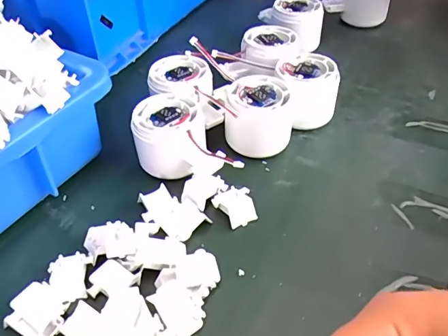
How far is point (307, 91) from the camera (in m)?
0.38
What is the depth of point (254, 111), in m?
0.35
